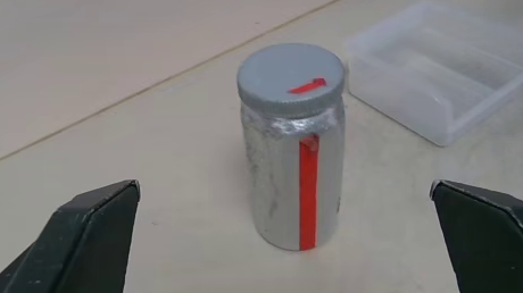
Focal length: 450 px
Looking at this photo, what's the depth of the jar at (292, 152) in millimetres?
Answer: 194 mm
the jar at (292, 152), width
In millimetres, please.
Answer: 44 mm
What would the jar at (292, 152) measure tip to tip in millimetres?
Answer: 101 mm
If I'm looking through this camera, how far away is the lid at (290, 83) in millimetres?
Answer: 187 mm
